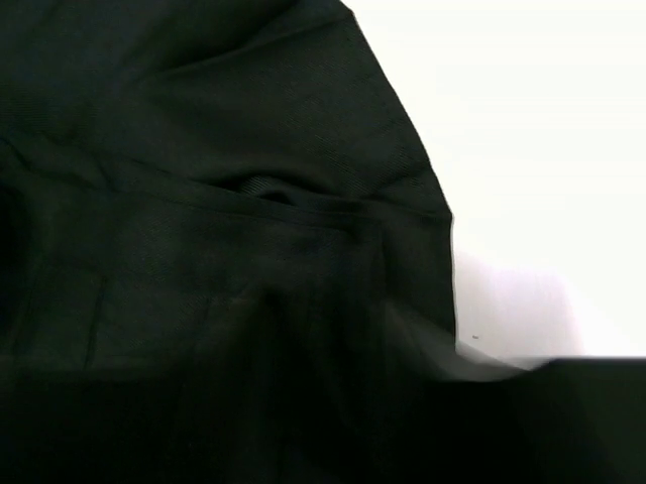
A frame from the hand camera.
farther item, the spot at pixel [550, 438] vs the spot at pixel [496, 84] = the spot at pixel [496, 84]
depth of the spot at pixel [543, 325] = 15.7 cm
estimated depth of the spot at pixel [579, 261] = 15.5 cm
